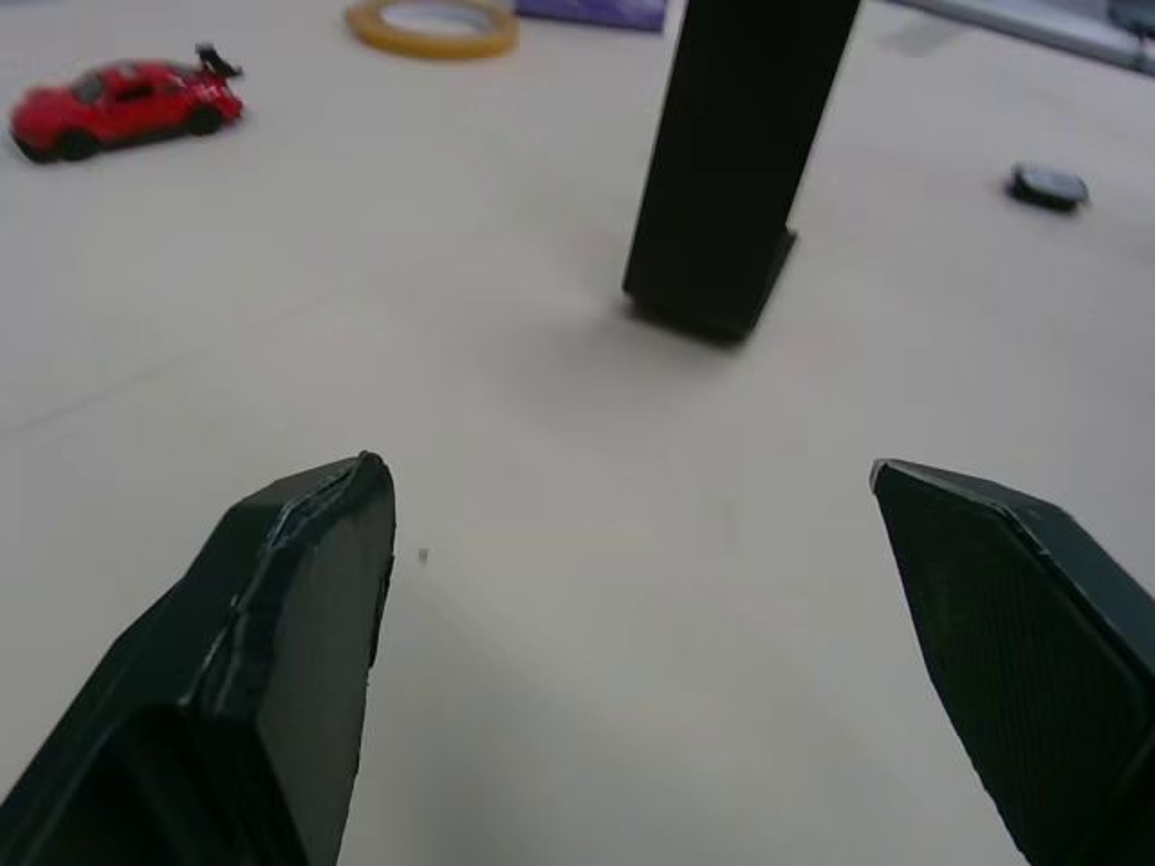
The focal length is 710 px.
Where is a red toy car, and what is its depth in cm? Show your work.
Position in the image: (130, 100)
Edge pixels: (118, 64), (134, 140)
Span in the image = √((134 − 118)² + (140 − 64)²) = 78 px
True span ≈ 3.8 cm
Depth = focal length × true span ÷ span in the image = 710 × 3.8 ÷ 78 = 34.6 cm
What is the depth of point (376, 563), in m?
0.088
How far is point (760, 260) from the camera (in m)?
0.250
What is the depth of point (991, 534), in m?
0.073
